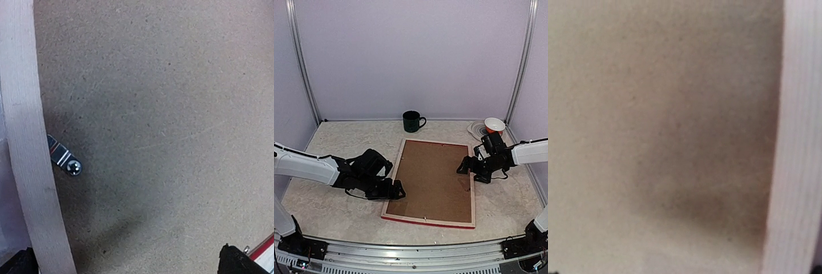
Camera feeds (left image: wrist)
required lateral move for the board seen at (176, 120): Right.
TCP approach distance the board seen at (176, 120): 2.8 inches.
